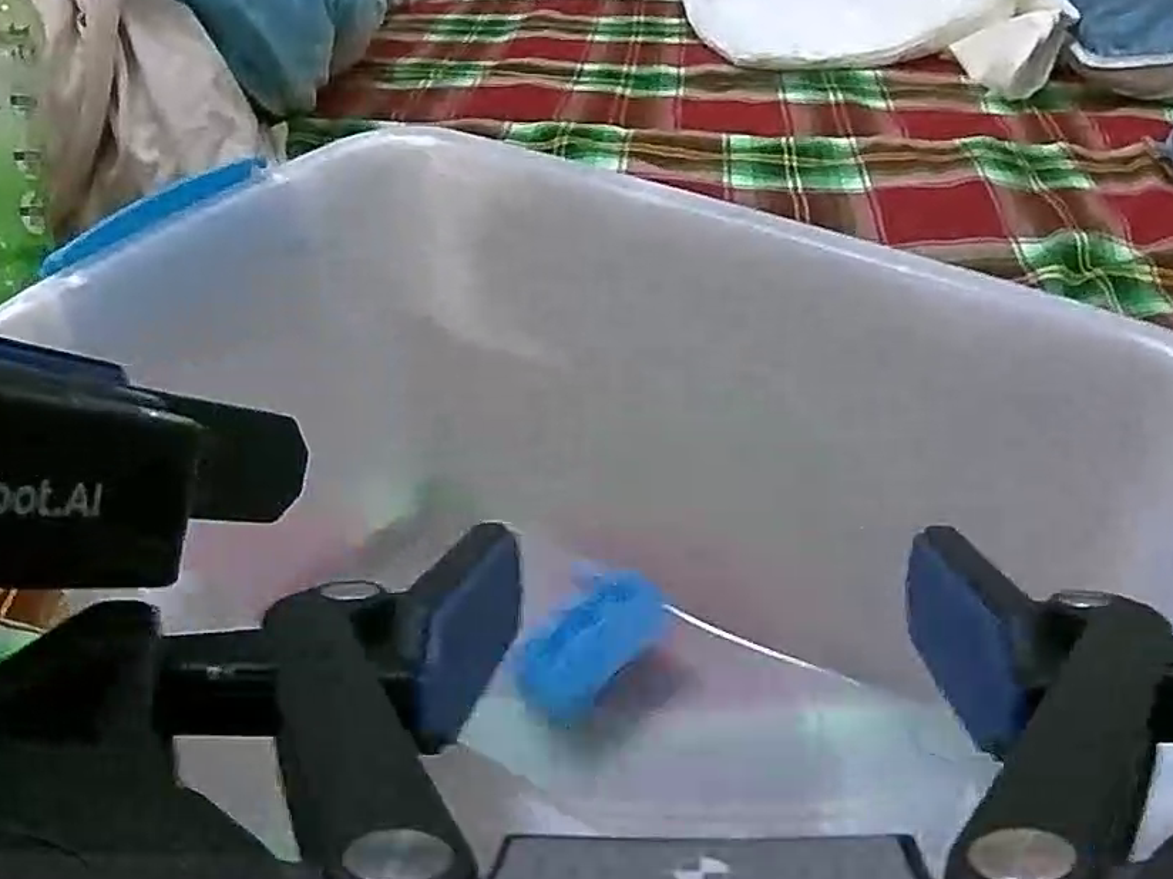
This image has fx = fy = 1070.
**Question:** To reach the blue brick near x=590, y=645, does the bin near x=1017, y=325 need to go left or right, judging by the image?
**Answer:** Left

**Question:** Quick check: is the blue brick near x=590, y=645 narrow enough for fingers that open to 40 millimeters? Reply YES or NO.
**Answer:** YES

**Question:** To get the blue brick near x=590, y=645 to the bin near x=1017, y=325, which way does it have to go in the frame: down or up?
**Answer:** Up

